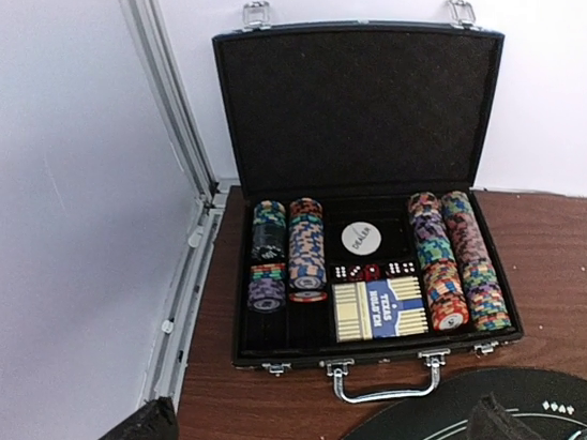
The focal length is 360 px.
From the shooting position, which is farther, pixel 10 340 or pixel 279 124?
pixel 279 124

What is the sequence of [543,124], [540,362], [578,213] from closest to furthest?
[540,362] < [543,124] < [578,213]

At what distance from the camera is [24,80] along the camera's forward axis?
212mm

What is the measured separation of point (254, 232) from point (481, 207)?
0.306 m

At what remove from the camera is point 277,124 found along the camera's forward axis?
1.261 feet

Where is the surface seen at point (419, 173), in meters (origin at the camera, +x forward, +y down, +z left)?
(0.425, -0.058, -0.155)

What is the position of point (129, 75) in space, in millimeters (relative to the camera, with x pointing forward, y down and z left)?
(352, -161, 183)

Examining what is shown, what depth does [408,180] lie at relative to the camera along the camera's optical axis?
0.431m

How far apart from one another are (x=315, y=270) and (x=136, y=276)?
209mm

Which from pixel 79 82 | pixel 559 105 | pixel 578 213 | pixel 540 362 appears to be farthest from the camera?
pixel 578 213

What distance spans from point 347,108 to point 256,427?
1.111 ft

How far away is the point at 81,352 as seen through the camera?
11.34 inches

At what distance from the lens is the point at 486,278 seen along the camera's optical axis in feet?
1.087

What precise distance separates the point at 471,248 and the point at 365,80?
0.213 m

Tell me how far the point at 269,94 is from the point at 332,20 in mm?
104

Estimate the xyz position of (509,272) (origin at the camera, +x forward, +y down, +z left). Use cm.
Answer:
(38.0, 6.2, -26.2)

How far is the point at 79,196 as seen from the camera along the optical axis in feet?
0.969

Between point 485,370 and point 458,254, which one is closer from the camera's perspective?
point 485,370

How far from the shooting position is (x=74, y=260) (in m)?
0.288

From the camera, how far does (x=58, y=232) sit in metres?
0.268

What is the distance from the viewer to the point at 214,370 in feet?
1.146

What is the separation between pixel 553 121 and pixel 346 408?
0.430m

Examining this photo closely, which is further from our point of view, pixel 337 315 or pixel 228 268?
pixel 228 268
